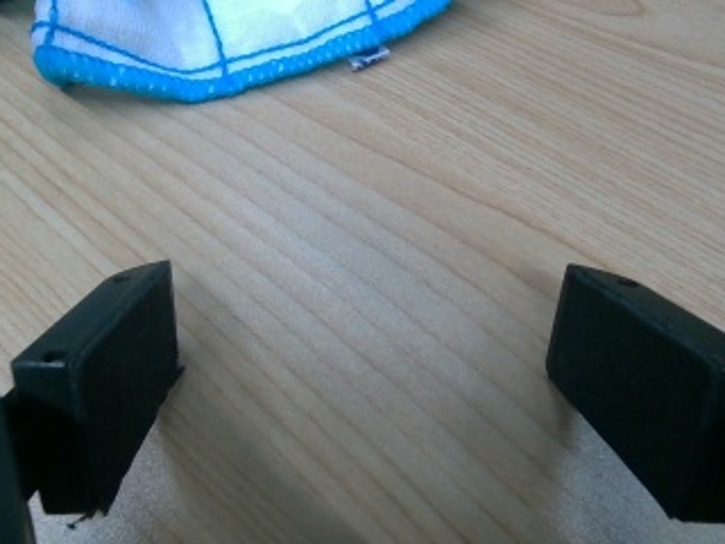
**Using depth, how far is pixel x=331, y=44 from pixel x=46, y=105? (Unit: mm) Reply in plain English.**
The Euclidean distance from pixel x=331, y=44 to pixel x=46, y=105 measures 83 mm.

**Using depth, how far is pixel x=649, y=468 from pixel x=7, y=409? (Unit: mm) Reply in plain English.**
The Euclidean distance from pixel x=649, y=468 to pixel x=7, y=409 measures 86 mm.

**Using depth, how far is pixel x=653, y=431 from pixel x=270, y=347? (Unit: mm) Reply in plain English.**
The Euclidean distance from pixel x=653, y=431 to pixel x=270, y=347 measures 67 mm.

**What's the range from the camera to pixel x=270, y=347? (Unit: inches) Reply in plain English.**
The depth of pixel x=270, y=347 is 4.0 in.

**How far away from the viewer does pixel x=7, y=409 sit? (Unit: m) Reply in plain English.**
Measured from the camera, pixel x=7, y=409 is 0.057 m away.

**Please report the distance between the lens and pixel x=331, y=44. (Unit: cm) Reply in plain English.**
Pixel x=331, y=44 is at a depth of 14.2 cm.

